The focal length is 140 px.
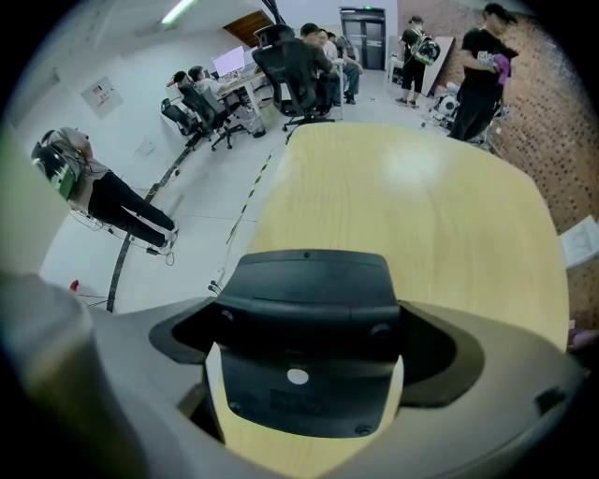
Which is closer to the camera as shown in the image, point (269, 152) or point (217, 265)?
point (217, 265)

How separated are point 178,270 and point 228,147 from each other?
1.76 m

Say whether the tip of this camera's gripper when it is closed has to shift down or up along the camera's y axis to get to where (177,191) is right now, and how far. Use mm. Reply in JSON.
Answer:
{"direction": "up", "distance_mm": 736}

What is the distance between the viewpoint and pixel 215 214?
1.23 metres

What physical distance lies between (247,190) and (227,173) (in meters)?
0.50

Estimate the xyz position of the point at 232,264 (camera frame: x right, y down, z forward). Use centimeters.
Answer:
(-49.4, 20.0, 97.7)

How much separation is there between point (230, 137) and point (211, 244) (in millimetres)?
1942

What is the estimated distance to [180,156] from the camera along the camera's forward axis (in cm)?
209.6

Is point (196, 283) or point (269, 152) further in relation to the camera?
point (269, 152)

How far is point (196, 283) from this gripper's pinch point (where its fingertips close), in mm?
1238

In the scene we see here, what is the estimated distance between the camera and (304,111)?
1082 millimetres

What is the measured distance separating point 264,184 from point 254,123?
41.11 inches

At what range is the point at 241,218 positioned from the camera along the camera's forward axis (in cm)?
114.2

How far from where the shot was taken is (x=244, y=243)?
1029 millimetres

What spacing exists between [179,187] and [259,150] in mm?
1369

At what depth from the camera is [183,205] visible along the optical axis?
4.720 ft

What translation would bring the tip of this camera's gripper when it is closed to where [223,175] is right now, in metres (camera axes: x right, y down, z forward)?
(-0.902, -0.794, 1.380)

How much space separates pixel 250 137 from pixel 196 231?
5.007ft

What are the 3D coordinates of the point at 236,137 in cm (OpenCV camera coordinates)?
(-101.3, -161.6, 187.7)

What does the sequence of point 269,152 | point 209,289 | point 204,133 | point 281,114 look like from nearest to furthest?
point 209,289 → point 269,152 → point 281,114 → point 204,133

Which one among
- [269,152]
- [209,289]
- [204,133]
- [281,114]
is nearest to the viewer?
[209,289]

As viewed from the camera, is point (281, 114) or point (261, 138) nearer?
point (261, 138)

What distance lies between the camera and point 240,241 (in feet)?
3.44

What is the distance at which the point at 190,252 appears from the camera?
3.640ft

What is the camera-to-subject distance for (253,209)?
1160 millimetres

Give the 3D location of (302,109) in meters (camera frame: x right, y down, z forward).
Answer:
(0.032, -1.198, 1.057)
